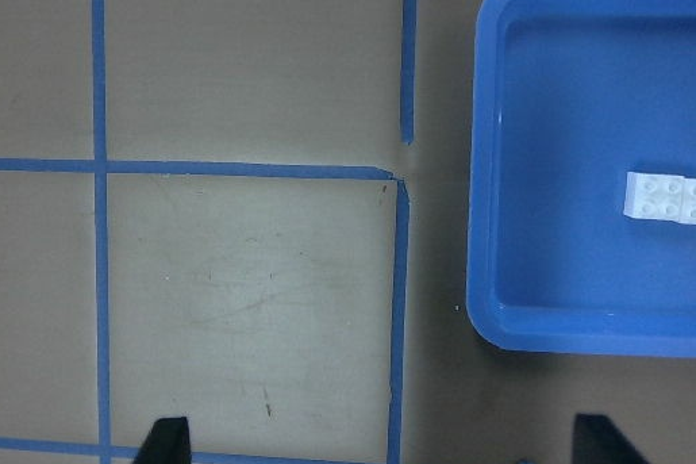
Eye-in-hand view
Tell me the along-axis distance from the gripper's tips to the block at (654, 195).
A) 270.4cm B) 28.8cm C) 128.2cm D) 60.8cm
B

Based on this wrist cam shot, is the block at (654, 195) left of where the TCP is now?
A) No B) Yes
A

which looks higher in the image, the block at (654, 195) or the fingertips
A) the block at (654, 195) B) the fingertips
A

